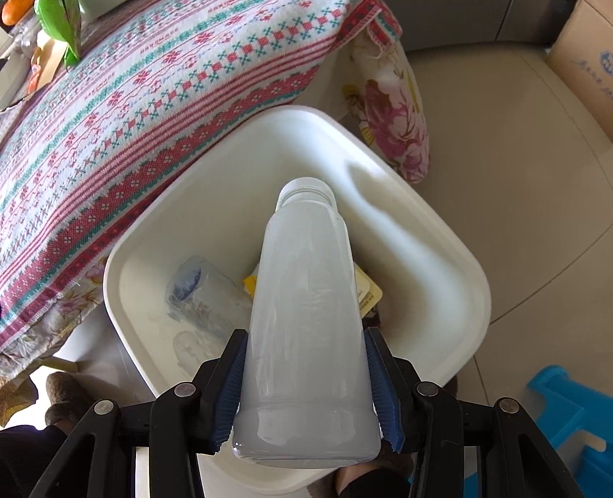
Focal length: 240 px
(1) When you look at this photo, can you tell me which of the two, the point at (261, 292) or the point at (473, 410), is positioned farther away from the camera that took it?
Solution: The point at (261, 292) is the farther one.
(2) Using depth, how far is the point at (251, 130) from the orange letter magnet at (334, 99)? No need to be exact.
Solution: I can't find the orange letter magnet in this picture.
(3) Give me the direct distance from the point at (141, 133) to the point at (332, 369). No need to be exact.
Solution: The distance is about 172 millimetres.
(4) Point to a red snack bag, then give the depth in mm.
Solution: This image doesn't seem to have a red snack bag in it.
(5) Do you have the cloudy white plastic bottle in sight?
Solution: Yes
